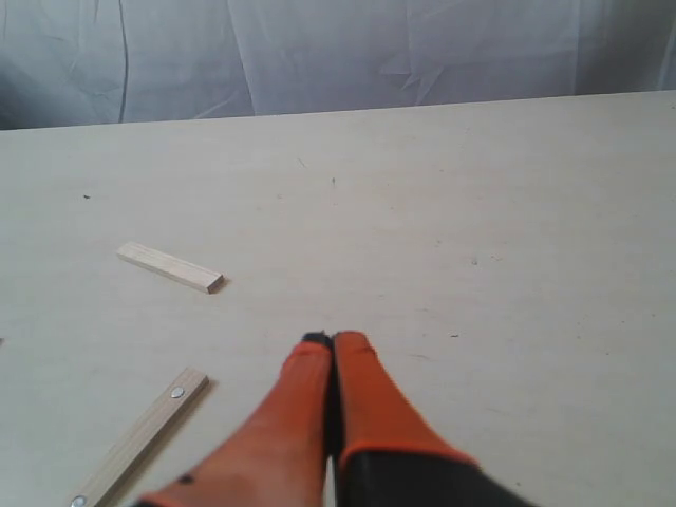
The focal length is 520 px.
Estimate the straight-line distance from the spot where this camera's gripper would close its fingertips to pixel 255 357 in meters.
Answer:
0.24

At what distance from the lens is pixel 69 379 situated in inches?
13.87

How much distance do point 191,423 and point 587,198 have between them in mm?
368

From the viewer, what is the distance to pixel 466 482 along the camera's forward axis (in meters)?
0.07

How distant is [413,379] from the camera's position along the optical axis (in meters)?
0.32

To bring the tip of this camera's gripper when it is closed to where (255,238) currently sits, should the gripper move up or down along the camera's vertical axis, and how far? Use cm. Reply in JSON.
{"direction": "up", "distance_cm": 2.6}

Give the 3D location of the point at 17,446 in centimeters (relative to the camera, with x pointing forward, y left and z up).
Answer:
(31.3, 19.1, -12.8)

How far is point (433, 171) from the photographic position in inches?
20.58

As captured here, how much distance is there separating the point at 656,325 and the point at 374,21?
20.96 inches

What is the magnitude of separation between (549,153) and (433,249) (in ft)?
0.64

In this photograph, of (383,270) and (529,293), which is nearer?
(529,293)

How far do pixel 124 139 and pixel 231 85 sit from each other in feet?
0.65

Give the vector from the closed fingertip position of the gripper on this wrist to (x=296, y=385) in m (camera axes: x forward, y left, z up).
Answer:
(-0.030, 0.006, 0.005)

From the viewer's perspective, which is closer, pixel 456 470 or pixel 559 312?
pixel 456 470

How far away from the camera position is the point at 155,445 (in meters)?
0.31

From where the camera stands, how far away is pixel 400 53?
730 mm

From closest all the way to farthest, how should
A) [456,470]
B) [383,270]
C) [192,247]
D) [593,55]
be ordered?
[456,470]
[383,270]
[192,247]
[593,55]

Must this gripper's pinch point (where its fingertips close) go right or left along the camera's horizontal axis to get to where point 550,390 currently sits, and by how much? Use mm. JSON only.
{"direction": "right", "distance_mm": 126}

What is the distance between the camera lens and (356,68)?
0.75 meters

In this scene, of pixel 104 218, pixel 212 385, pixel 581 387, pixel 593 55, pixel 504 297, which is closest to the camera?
pixel 581 387

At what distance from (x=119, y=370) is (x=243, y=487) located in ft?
1.08

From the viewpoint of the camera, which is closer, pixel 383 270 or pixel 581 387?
pixel 581 387

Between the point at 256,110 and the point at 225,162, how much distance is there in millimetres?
249

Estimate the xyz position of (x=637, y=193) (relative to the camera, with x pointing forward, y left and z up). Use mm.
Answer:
(457, -261, 33)

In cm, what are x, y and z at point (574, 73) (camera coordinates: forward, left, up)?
(72.4, -32.7, 21.8)

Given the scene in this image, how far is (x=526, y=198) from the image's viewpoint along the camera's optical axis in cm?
46.9

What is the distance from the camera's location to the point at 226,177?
0.56 meters
